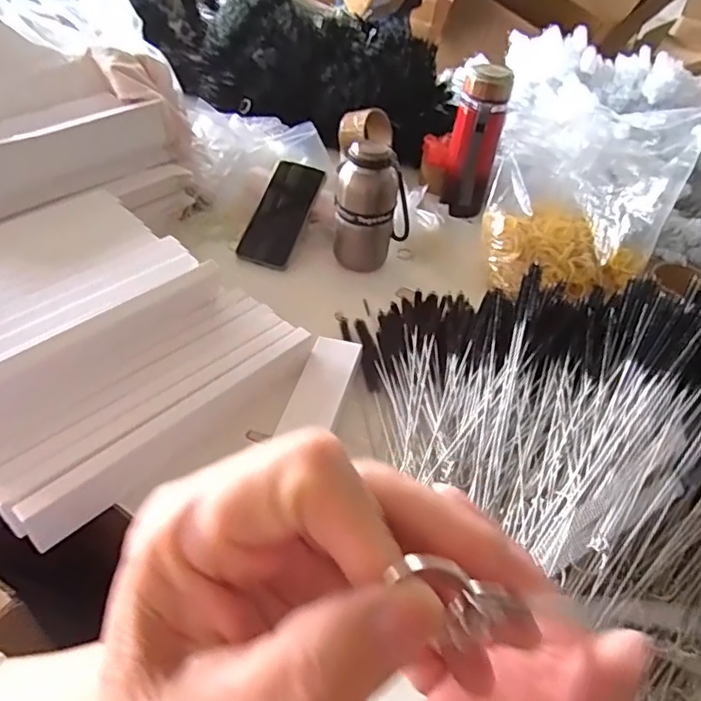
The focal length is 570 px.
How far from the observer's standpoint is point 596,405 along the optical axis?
0.497m

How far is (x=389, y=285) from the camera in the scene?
0.747 meters

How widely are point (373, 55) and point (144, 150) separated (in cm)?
39.8

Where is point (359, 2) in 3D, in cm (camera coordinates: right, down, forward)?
(2.9, -110.6, 180.1)

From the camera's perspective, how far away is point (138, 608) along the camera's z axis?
0.468 feet

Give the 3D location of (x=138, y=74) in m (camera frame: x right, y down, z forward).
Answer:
(-0.286, -0.373, 0.766)

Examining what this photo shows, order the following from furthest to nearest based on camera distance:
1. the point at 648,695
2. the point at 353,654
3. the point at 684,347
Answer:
the point at 684,347, the point at 648,695, the point at 353,654

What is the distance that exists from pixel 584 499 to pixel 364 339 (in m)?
0.298

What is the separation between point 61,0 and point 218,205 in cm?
34.8

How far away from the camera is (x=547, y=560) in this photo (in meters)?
0.414

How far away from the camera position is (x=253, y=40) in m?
0.957

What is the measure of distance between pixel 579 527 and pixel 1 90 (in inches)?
31.79

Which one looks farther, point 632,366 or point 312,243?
point 312,243

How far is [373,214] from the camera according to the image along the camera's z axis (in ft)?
2.314

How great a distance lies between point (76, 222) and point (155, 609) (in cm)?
57.5

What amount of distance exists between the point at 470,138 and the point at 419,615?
2.518 feet

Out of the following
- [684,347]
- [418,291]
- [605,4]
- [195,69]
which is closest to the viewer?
[684,347]

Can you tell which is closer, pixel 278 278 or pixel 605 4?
pixel 278 278

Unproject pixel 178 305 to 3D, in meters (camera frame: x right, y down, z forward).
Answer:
(-0.175, -0.046, 0.577)

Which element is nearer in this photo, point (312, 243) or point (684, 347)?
point (684, 347)

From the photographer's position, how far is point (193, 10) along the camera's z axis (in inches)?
51.58

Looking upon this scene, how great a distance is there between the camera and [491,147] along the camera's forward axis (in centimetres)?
80.3

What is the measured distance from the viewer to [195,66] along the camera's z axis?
1.064 metres
